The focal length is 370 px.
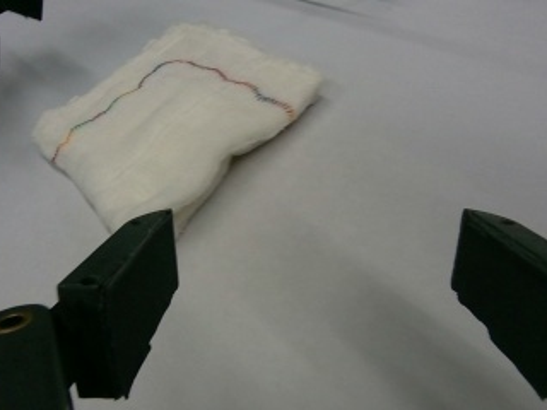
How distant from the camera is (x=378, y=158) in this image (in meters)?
0.179

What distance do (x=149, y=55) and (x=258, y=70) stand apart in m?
0.094

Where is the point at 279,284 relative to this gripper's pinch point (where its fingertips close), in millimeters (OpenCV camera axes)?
(-9, 26, 41)

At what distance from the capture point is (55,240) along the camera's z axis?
0.646ft

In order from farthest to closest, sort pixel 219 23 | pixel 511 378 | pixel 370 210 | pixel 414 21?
pixel 219 23 → pixel 414 21 → pixel 370 210 → pixel 511 378

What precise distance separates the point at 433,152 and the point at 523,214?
4.7 cm

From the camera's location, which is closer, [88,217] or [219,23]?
[88,217]

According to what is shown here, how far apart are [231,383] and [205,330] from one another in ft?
0.077

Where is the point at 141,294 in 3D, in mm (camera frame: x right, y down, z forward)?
(-27, 19, 77)

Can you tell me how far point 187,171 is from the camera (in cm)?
18.2

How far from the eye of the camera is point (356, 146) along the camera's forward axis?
0.187m

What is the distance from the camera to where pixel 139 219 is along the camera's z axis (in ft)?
0.303

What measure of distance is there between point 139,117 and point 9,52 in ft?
0.785

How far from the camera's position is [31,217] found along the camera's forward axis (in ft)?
0.693

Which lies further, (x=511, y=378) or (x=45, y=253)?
(x=45, y=253)

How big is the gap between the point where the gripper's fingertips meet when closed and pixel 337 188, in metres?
0.067

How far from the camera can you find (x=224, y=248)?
170 millimetres

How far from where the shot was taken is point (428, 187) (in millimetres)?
163

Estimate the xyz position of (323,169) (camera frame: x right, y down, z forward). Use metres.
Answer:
(0.025, -0.017, 0.183)

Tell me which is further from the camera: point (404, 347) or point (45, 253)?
point (45, 253)

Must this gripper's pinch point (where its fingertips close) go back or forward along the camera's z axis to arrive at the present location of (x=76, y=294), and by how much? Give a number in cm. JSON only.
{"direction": "back", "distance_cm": 4.8}

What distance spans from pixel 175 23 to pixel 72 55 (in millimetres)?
93

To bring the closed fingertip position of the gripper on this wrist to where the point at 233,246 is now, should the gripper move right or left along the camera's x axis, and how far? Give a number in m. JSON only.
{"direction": "left", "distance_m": 0.029}

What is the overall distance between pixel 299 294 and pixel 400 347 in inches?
1.64

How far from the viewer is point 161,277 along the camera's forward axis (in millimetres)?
88

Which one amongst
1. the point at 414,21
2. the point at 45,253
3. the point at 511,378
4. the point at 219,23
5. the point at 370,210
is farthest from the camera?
the point at 219,23

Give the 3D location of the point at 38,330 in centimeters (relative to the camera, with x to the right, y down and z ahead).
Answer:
(-3.8, 2.0, 6.0)
